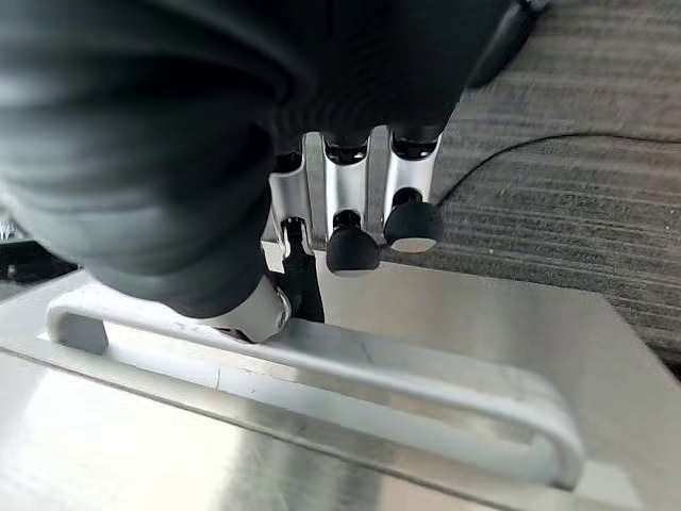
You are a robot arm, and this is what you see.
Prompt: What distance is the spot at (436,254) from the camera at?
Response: Around 583 millimeters.

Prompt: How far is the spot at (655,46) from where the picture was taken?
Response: Around 434 millimeters.

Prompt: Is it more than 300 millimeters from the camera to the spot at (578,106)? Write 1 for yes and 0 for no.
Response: 1

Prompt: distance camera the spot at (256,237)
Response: Around 78 millimeters.

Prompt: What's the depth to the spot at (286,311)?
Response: Around 123 millimeters.

